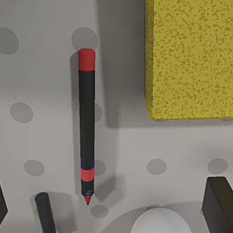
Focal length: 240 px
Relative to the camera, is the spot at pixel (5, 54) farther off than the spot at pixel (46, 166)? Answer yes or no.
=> no
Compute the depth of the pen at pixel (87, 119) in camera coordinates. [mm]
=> 127 millimetres
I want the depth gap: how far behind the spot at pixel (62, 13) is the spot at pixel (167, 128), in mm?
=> 24 millimetres
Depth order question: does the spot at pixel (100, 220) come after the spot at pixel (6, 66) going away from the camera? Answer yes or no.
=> yes
